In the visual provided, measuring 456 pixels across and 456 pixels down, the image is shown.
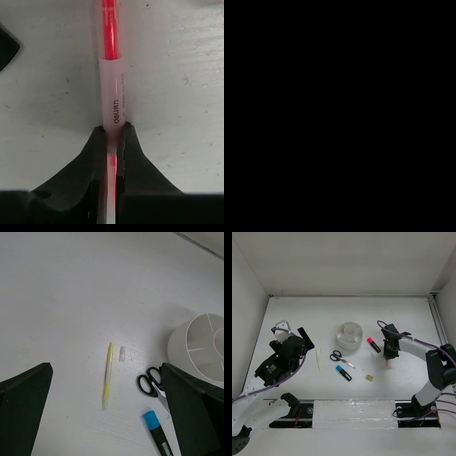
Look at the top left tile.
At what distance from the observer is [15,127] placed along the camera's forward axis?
15.3cm

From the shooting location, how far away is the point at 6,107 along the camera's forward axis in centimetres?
14.6

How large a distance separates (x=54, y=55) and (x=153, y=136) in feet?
0.197

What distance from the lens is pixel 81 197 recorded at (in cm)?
7.1

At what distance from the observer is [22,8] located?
0.391ft

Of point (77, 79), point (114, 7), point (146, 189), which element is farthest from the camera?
point (77, 79)

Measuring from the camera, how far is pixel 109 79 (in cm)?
12.9

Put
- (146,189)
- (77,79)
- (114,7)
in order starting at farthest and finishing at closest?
(77,79)
(114,7)
(146,189)

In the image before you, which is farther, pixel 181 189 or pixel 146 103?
pixel 181 189

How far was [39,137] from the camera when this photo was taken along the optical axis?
156 mm

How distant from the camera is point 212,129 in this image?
14.9cm

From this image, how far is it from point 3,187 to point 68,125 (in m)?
0.057

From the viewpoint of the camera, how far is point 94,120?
0.488 ft

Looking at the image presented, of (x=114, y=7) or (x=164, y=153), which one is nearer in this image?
(x=114, y=7)

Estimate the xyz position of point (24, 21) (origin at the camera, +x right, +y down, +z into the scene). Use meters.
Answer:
(-0.034, -0.035, 0.122)

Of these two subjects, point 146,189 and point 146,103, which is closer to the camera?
point 146,189

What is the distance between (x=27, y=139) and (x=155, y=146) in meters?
0.062

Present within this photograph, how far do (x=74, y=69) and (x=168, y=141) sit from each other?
5.7 cm

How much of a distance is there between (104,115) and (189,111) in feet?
0.128

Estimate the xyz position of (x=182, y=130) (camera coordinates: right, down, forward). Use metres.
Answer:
(0.033, 0.009, 0.150)

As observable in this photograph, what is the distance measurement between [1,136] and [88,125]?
0.043 meters

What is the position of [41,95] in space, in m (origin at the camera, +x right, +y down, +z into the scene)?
(-0.031, -0.007, 0.142)

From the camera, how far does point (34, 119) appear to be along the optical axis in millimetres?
150
